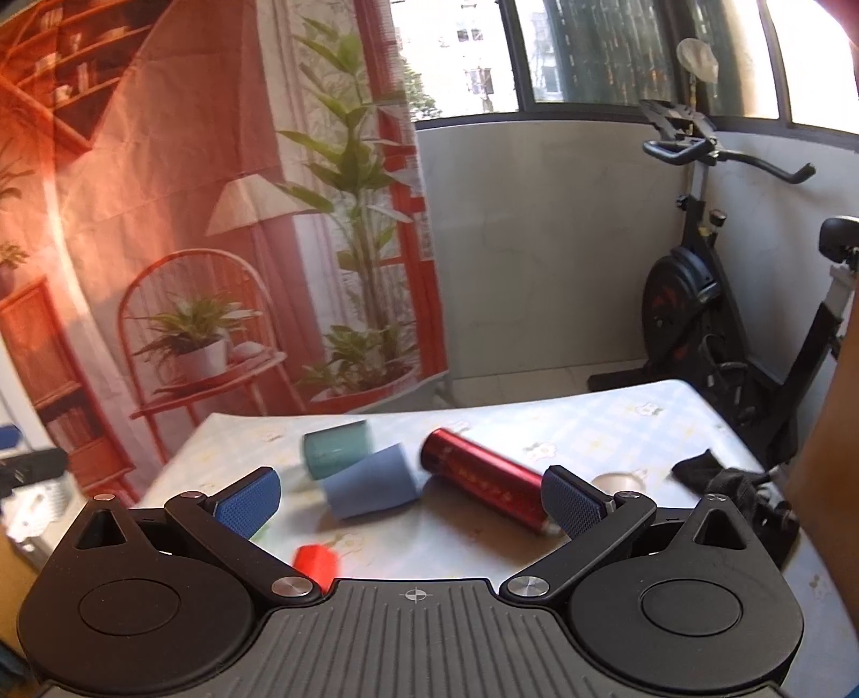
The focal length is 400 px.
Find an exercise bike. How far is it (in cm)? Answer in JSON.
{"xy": [747, 403], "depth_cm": 74.2}
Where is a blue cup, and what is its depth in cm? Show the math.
Location: (380, 483)
Edges: (359, 461), (379, 510)
Size in the image = √((379 - 359)² + (510 - 461)²) = 53 px
True size ≈ 6.3 cm
Distance = focal length × true size / size in the image = 400 × 6.3 / 53 = 47.5 cm
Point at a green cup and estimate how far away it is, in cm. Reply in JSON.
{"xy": [329, 451], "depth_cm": 51.8}
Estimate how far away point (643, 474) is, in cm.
44.3
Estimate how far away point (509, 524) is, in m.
0.43
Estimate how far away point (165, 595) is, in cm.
4.8
